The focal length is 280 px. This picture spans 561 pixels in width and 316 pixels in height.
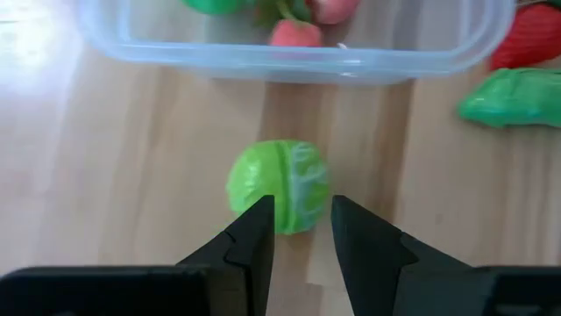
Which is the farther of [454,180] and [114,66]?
[114,66]

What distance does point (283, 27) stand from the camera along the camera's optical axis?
0.528 ft

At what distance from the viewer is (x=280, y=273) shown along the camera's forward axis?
0.557 ft

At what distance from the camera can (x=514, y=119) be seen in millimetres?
145

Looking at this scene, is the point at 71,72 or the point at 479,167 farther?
the point at 71,72

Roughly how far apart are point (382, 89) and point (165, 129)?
14.4cm

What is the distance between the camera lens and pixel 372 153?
16.8 centimetres

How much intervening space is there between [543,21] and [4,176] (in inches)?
13.54

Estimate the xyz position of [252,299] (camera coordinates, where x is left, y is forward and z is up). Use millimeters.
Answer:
(7, 65, -32)

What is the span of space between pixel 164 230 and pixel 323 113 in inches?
5.07

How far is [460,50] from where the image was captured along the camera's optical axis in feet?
0.343

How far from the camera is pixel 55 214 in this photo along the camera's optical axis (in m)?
0.197

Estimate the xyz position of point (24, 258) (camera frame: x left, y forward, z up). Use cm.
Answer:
(18.1, 19.6, -6.8)

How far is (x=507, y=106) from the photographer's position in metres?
0.141

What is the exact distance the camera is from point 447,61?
10.7 cm

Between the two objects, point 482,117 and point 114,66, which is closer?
point 482,117

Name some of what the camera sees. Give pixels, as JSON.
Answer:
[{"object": "clear tupperware", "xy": [289, 61]}]

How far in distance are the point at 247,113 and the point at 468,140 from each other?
5.22 inches
